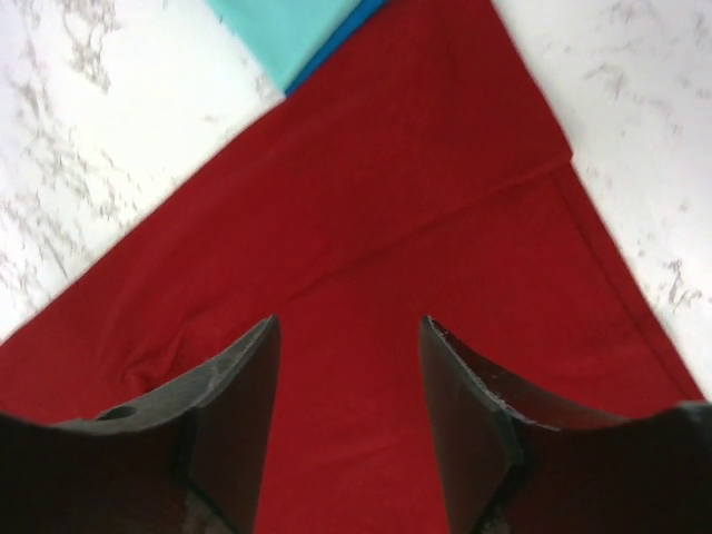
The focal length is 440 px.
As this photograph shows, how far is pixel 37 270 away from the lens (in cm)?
42.5

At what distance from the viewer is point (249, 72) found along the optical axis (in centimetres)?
30.2

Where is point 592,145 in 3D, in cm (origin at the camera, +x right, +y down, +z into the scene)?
(12.9, -6.6, 23.3)

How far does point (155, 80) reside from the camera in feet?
1.093

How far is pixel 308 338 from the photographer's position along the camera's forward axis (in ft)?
1.038

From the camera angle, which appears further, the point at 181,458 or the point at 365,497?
the point at 365,497

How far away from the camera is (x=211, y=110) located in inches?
12.53

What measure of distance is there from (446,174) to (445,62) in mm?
63

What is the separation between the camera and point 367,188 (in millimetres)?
278

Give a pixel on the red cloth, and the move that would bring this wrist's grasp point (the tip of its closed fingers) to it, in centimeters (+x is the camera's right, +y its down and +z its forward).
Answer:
(423, 200), offset (4.4, -6.2, 11.8)

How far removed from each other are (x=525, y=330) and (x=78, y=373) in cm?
40.9

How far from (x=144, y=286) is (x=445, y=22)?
0.983ft

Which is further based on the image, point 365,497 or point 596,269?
point 365,497

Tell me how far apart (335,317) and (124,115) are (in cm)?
24.0

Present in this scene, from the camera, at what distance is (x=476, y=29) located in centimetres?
24.1

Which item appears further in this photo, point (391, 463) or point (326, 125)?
point (391, 463)

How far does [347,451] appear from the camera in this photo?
12.68 inches

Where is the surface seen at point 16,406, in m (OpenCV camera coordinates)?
(-0.364, 0.149, 0.464)
